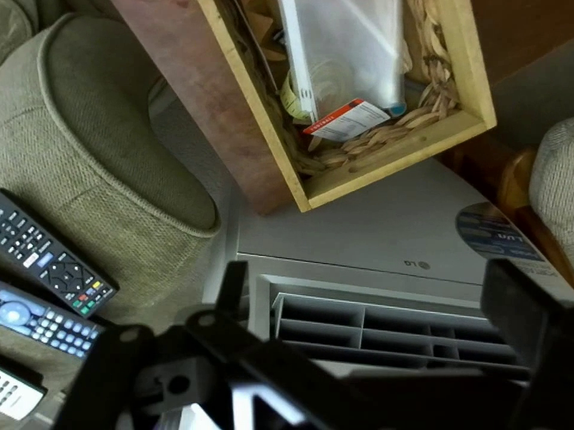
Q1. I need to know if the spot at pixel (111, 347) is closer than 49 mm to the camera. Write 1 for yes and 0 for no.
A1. 0

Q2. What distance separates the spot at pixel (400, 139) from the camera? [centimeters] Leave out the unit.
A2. 44.0

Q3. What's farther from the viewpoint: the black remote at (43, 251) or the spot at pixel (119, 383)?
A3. black remote at (43, 251)

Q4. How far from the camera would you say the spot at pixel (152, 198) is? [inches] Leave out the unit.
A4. 16.0

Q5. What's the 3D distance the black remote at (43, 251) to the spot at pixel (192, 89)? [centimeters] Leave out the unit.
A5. 22.1

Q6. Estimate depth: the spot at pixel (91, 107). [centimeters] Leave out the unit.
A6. 43.1

